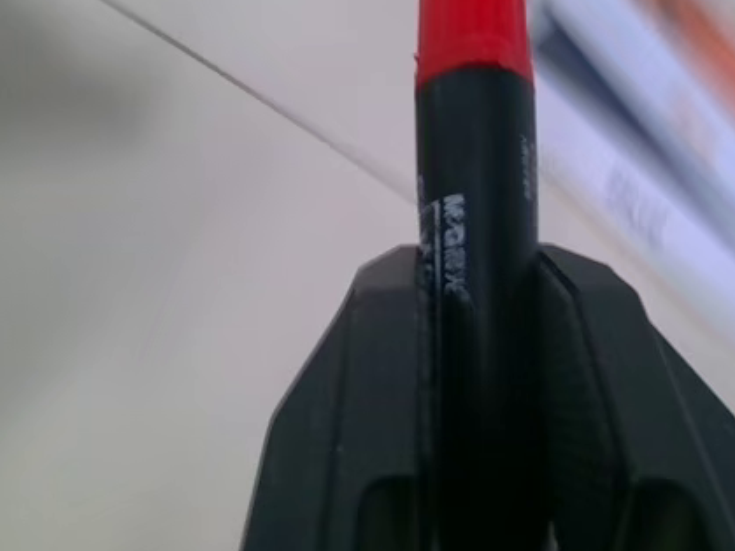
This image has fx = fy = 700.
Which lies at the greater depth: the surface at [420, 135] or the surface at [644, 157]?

Between the surface at [420, 135] and the surface at [644, 157], the one lying at greater depth is the surface at [644, 157].

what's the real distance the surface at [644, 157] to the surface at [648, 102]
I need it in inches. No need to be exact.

Measured point to point, the surface at [644, 157] and the surface at [648, 102] are 1 inch apart.

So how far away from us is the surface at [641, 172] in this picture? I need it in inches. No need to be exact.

Looking through the camera, the surface at [641, 172] is about 11 inches away.

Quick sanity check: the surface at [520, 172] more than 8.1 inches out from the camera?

no

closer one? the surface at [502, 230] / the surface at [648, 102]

For the surface at [502, 230] versus the surface at [648, 102], closer to the camera is the surface at [502, 230].

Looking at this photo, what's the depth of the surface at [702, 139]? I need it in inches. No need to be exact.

By my estimate, the surface at [702, 139] is 11 inches from the camera.

